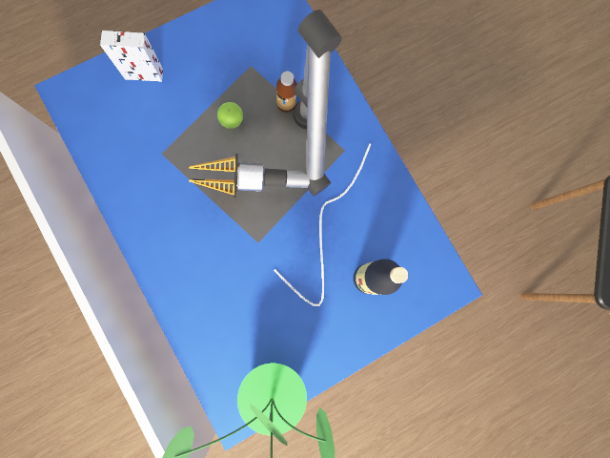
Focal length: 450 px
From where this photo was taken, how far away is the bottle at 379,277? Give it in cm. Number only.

90.7

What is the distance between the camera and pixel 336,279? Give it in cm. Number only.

112.6

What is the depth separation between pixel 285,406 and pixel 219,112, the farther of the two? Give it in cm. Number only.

16.2

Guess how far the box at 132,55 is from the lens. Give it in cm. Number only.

103.9

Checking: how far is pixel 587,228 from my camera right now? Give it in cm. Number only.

187.8

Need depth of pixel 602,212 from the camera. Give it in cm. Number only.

142.3

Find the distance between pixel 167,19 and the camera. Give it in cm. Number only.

188.8

